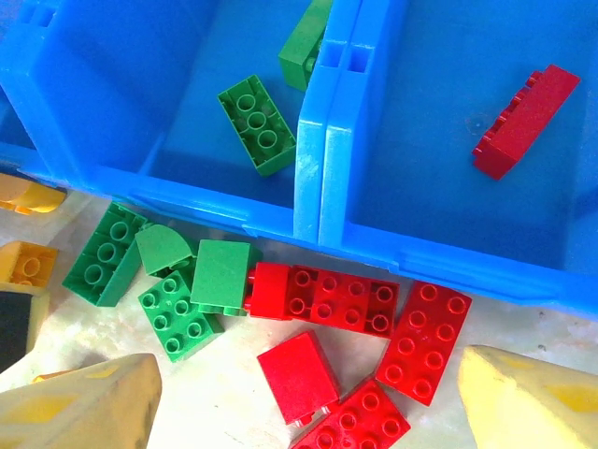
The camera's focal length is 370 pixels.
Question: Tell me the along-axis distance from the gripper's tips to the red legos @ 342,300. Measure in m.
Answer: 0.106 meters

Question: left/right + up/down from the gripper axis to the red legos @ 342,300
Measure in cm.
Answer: right by 2.2 centimeters; down by 5.7 centimeters

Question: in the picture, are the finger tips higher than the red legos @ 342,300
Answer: no

